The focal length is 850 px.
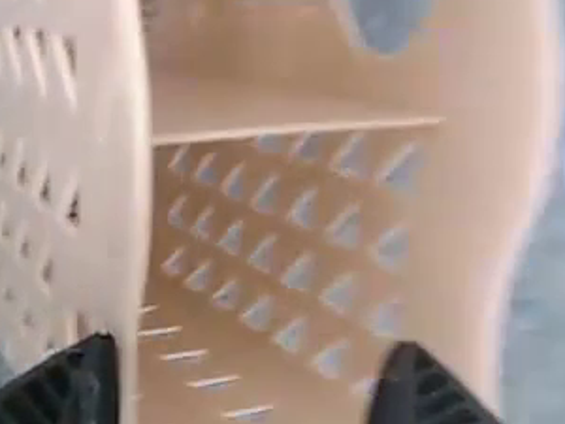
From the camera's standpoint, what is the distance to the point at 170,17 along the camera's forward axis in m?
0.268

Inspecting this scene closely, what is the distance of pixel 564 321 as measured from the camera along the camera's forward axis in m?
0.444

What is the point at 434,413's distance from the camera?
11.3 cm

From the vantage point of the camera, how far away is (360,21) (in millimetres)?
329

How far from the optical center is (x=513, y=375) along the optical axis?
17.03 inches

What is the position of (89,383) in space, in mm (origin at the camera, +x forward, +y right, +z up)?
(115, -27, -24)

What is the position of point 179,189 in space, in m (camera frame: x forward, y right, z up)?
(0.247, -0.030, 0.007)

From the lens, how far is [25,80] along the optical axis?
163 mm

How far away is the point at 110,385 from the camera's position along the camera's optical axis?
12.1cm

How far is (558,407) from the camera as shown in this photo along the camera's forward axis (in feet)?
1.503

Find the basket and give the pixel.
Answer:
[36,153]
